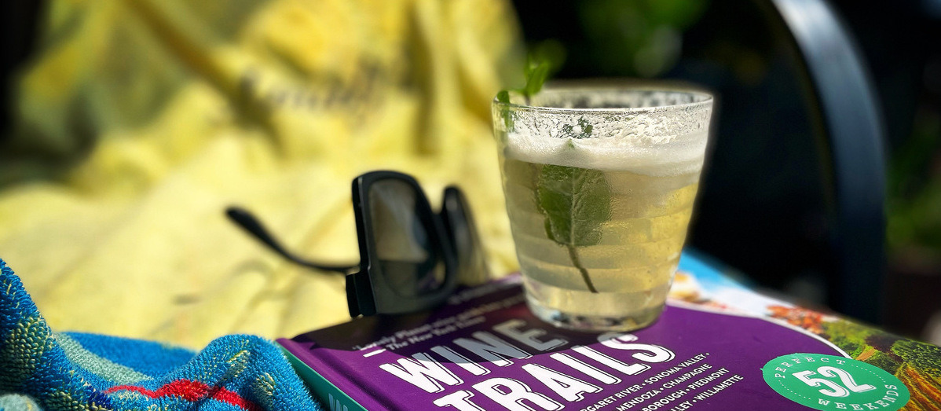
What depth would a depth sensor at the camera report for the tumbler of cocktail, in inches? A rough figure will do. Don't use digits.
twelve inches
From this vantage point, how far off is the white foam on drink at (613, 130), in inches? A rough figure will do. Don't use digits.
eleven inches
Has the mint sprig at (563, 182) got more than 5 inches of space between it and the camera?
yes
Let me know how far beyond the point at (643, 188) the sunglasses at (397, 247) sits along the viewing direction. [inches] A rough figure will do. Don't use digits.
two inches
